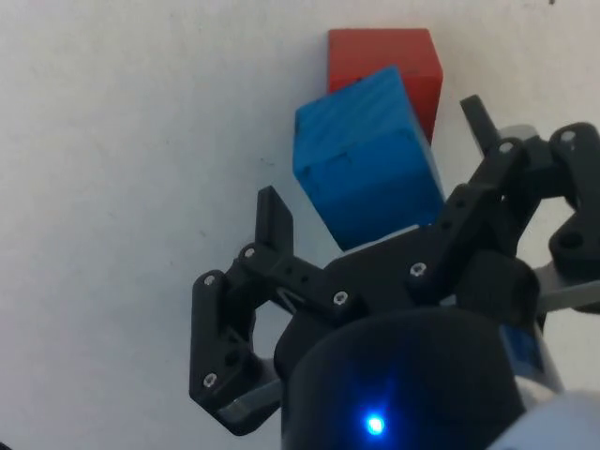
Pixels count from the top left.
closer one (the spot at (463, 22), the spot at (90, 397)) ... the spot at (463, 22)
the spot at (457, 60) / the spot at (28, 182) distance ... 260 millimeters
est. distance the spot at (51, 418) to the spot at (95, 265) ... 221 millimeters
